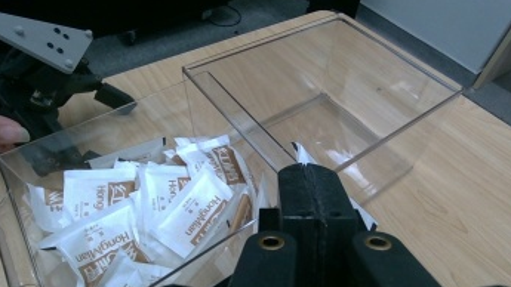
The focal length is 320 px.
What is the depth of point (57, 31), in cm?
26.4
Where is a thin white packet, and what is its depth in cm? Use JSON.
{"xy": [97, 188], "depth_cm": 24.4}
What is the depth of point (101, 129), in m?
0.258
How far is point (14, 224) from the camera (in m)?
0.193
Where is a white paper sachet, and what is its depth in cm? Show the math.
Position in the image: (179, 230)
Edges: (166, 244), (221, 180)
Span in the image = sqrt((221 - 166)^2 + (244 - 180)^2) = 84 px
Physical span ≈ 6.5 cm
Distance = focal length * physical span / span in the image = 320 * 6.5 / 84 = 24.8 cm
